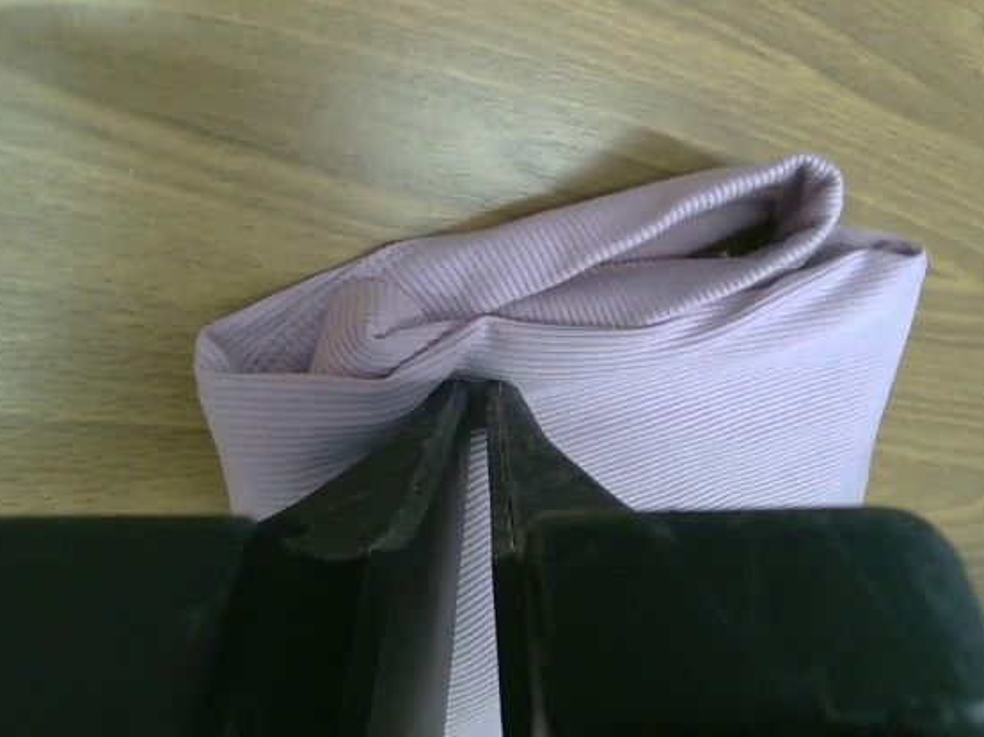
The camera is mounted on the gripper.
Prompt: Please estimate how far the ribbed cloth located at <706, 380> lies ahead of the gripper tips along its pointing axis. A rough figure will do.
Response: 1 centimetre.

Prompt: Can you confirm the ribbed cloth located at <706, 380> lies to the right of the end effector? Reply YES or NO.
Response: YES.

